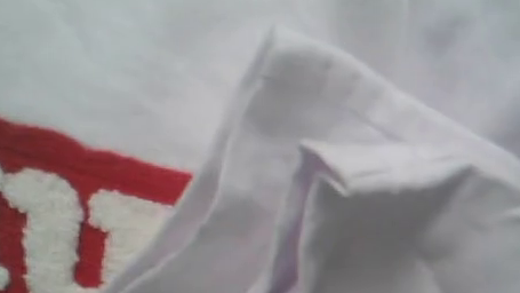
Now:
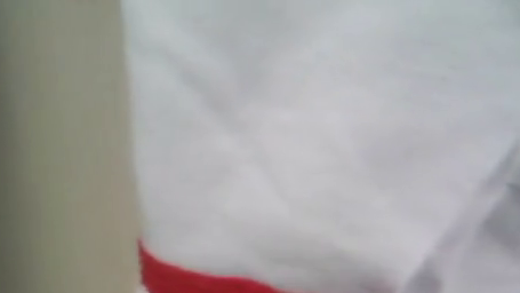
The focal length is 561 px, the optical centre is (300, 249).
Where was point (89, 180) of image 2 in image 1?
out of view
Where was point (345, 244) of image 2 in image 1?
[152, 104]
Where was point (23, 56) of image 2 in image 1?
out of view
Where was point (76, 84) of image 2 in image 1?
out of view
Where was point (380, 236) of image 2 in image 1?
[181, 98]
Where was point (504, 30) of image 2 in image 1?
out of view
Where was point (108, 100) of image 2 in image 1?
out of view
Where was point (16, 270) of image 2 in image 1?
out of view
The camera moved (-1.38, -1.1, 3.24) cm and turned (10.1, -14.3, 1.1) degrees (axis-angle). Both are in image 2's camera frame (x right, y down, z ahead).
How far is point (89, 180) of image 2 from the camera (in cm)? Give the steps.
In image 1: out of view, so can't triangulate
Depth by eye ≈ 19.7 cm
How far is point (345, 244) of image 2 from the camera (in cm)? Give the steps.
In image 1: (152, 104)
Lens distortion: small
Corrected for the turn = (152, 104) rotated by (-10.1, 14.3, -1.1) degrees = (296, 211)
Shift in x = 296 − 345 = -49 px
Pixels from centre = 296 − 300 = -4 px
Depth = (focal length × move right − pixels from centre × move ahead) / shift = (561 × (-1.38) − (-4) × 3.24) / (-49) = (-774.18 − (-12.96)) / (-49) = -761.22 / (-49) = 15.5 cm
